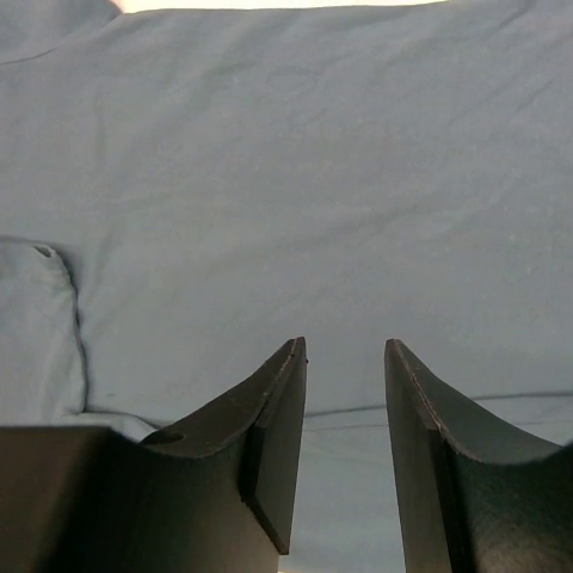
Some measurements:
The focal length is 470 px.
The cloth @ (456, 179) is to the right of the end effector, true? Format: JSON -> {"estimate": true}
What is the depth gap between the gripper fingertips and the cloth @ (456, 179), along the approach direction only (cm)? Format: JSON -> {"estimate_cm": 17.5}
